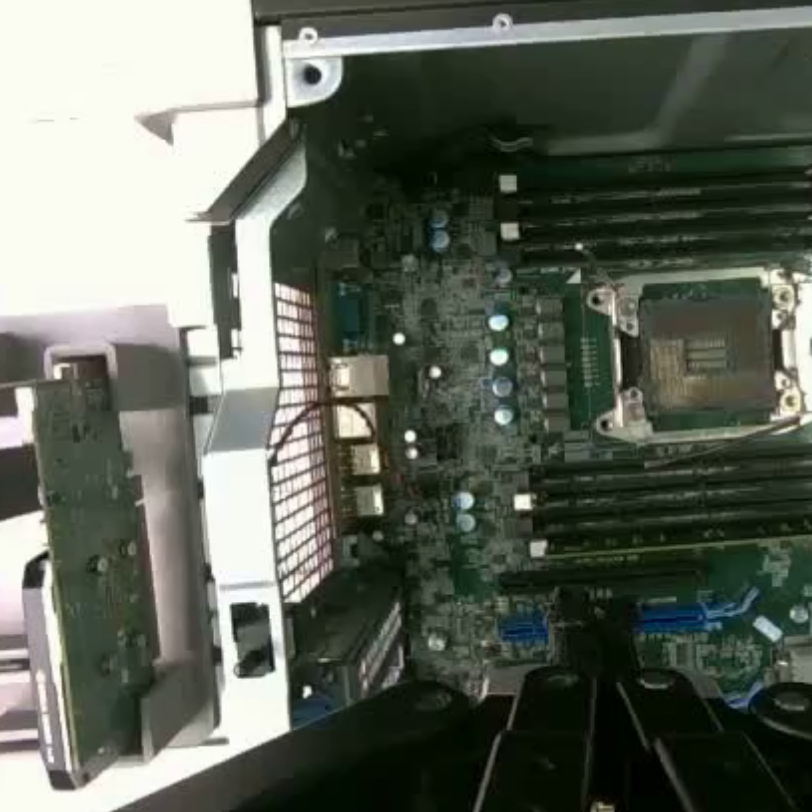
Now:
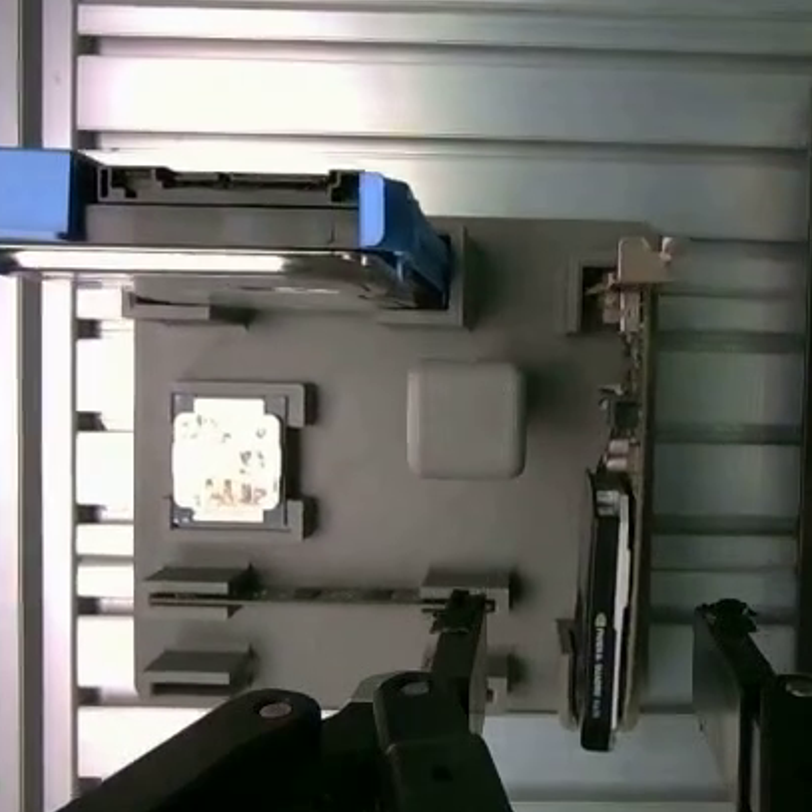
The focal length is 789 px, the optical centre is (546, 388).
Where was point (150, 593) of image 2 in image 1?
out of view
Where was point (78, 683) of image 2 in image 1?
out of view
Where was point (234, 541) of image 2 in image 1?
out of view
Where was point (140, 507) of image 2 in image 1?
out of view
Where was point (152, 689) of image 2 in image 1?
out of view
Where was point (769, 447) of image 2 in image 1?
hidden
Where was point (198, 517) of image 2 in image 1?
out of view
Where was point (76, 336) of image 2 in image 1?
out of view
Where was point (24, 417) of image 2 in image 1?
out of view
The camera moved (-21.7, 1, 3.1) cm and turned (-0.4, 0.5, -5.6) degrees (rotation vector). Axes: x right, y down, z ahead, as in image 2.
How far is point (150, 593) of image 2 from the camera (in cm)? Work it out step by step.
Match in image 1: out of view, so can't triangulate
Estimated depth ≈ 30.6 cm
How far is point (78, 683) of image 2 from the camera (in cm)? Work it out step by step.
Match in image 1: out of view, so can't triangulate
Estimated depth ≈ 34.0 cm
